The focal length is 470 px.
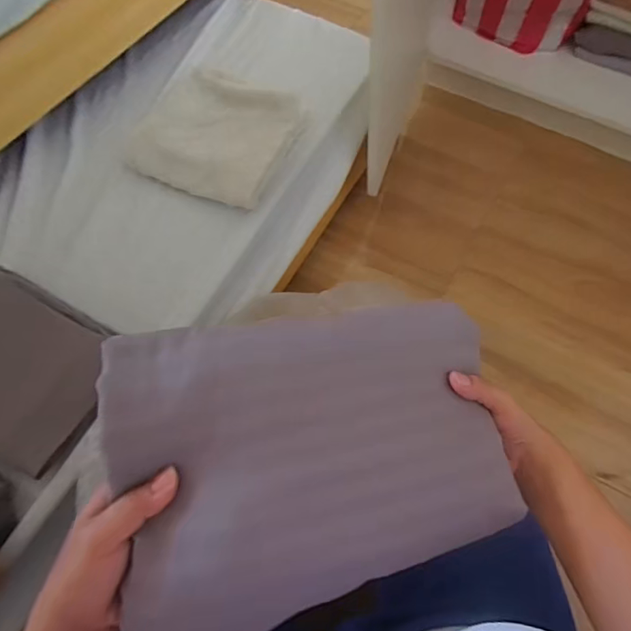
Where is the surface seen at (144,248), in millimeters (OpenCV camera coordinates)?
(-242, -100, 718)

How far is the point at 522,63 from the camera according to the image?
3.424 ft

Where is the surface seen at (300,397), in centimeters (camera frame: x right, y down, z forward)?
(-0.8, 5.6, 33.9)

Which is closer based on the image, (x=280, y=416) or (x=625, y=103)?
(x=280, y=416)

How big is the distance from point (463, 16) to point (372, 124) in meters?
0.563

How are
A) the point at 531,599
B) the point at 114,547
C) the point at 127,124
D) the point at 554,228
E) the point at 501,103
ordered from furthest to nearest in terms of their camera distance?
the point at 501,103 → the point at 554,228 → the point at 127,124 → the point at 531,599 → the point at 114,547

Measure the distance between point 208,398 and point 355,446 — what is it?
0.109 meters

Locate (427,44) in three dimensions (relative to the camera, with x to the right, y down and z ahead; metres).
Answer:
(0.269, -0.644, 1.059)

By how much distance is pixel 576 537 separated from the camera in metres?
0.355

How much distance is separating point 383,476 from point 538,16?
1.082 meters

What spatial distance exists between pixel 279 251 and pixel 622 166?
0.793 metres

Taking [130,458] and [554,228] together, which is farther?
[554,228]

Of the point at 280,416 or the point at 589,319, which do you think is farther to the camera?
the point at 589,319

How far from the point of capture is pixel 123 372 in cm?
33.1

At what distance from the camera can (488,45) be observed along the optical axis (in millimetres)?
1042

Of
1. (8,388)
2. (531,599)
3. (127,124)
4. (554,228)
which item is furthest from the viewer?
(554,228)

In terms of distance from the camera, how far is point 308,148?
0.792 metres

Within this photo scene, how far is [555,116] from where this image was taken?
104.8 centimetres

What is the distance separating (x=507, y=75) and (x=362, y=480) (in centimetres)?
110.1

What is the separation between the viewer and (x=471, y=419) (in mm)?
365

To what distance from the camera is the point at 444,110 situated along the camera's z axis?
1124 millimetres

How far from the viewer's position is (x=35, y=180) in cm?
79.7

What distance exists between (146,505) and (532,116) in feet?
3.784
